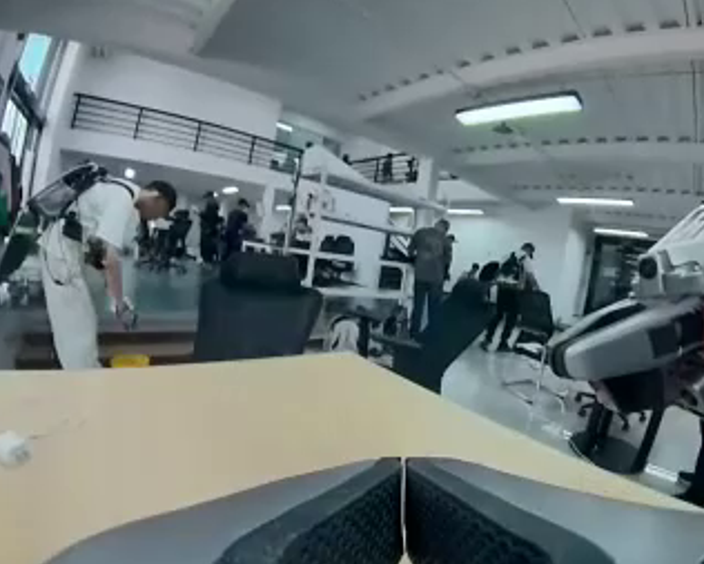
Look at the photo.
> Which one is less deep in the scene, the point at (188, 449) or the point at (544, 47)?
The point at (188, 449).
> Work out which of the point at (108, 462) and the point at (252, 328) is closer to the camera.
The point at (108, 462).
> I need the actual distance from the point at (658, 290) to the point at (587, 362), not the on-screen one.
9.1 centimeters.
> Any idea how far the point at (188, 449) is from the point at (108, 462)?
10.4 centimeters.
